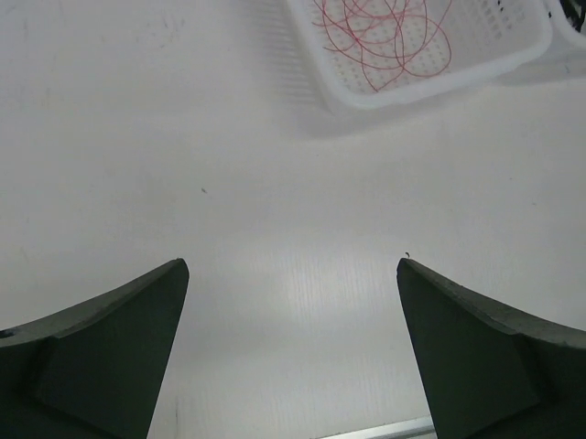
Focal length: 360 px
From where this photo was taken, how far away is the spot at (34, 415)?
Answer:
The z-distance from the camera to the spot at (34, 415) is 2.6 inches.
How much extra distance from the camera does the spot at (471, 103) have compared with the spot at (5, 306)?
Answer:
The additional distance from the camera to the spot at (471, 103), beyond the spot at (5, 306), is 4.8 inches.
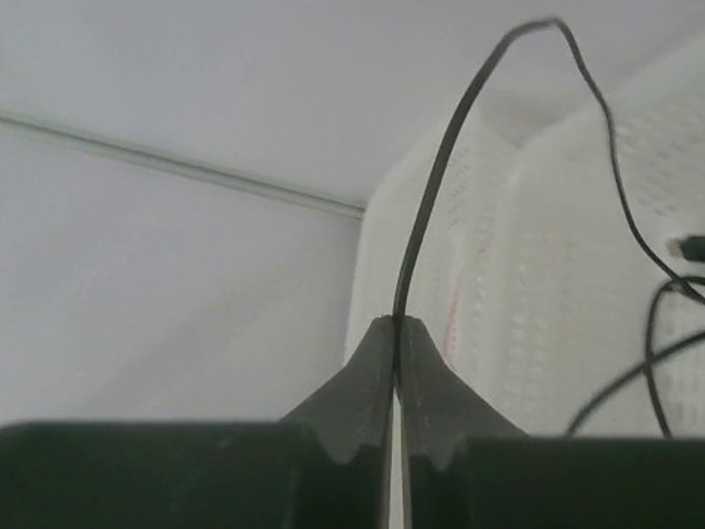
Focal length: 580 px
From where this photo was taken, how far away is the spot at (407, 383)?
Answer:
The z-distance from the camera to the spot at (407, 383) is 3.9 inches.
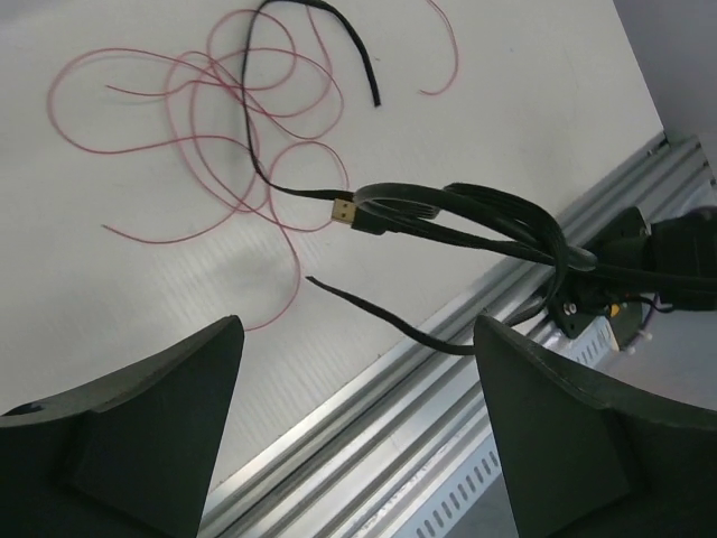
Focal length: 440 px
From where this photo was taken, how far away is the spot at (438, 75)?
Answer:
The z-distance from the camera to the spot at (438, 75) is 16.8 inches.
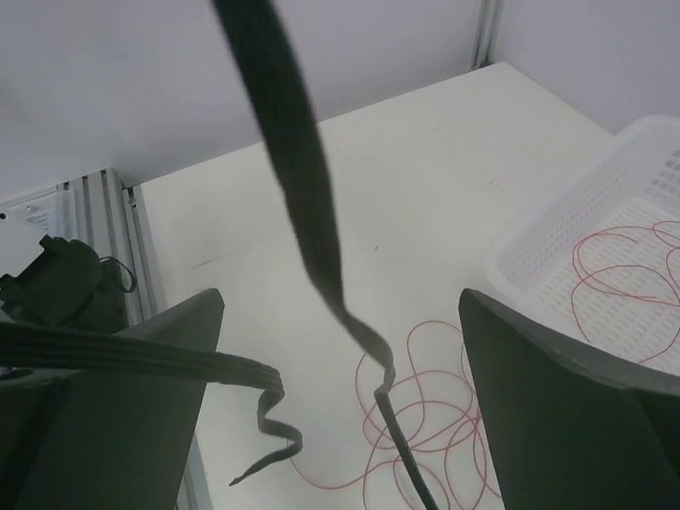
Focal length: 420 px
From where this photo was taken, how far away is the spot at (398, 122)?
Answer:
The z-distance from the camera to the spot at (398, 122) is 28.1 inches.
